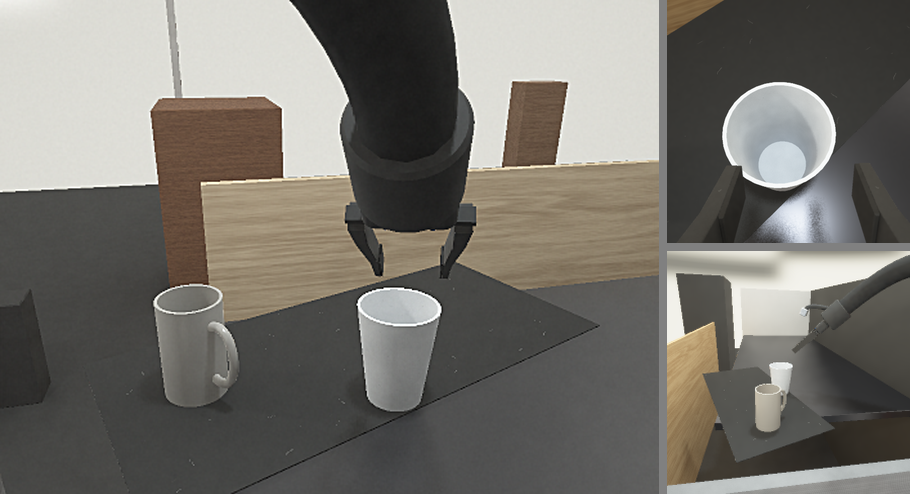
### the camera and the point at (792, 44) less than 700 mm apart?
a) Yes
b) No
a

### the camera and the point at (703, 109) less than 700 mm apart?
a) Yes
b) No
a

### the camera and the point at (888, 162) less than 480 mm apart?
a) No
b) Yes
b

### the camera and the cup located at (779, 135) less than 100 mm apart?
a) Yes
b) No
b

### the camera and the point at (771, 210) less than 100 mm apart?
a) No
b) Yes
a

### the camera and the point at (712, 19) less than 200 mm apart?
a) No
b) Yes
a

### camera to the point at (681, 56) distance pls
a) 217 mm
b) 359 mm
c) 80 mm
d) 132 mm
b

